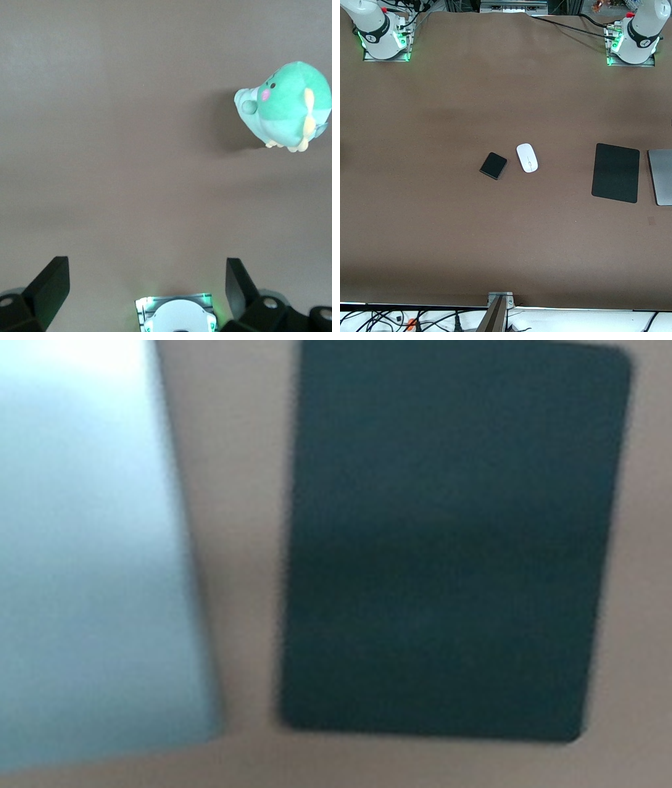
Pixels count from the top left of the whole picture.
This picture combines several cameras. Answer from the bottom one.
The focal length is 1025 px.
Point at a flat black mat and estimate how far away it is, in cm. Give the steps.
Location: (454, 528)
Opposite edges: (287, 519), (608, 549)
Size in the image = √((608 - 287)² + (549 - 519)²) = 322 px
Physical size ≈ 16.1 cm
Depth = focal length × physical size / size in the image = 1025 × 16.1 / 322 = 51.2 cm
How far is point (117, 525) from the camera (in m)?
0.47
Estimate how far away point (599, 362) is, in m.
0.50
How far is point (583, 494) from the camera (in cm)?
51.4
